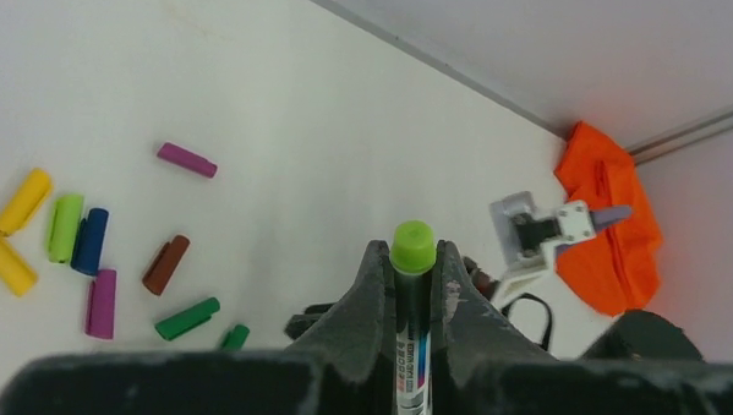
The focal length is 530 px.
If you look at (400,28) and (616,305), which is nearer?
(400,28)

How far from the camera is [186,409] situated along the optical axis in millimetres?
34

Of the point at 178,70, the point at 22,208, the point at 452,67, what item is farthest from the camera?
the point at 452,67

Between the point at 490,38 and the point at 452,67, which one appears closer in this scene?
the point at 490,38

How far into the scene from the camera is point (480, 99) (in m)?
0.657

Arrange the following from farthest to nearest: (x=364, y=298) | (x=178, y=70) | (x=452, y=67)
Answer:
1. (x=452, y=67)
2. (x=178, y=70)
3. (x=364, y=298)

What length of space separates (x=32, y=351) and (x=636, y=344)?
1.061 feet

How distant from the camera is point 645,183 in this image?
0.838 meters

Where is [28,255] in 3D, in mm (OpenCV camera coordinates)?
(-194, 27, 329)

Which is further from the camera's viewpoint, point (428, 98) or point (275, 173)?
point (428, 98)

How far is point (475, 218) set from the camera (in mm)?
581

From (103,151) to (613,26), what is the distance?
535mm

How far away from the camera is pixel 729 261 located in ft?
2.308

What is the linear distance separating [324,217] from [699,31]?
1.625ft

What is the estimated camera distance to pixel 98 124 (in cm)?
37.4

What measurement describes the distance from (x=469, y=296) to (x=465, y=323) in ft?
0.041

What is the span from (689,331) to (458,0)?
58.1cm

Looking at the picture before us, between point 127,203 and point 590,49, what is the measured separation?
1.751ft

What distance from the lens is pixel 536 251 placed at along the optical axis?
0.933 feet

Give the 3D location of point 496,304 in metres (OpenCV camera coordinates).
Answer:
(0.079, 0.059, 0.317)

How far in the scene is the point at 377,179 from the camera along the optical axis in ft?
1.676

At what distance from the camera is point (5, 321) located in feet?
1.028

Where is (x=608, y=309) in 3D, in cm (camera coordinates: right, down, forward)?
(32.1, 13.5, 67.3)
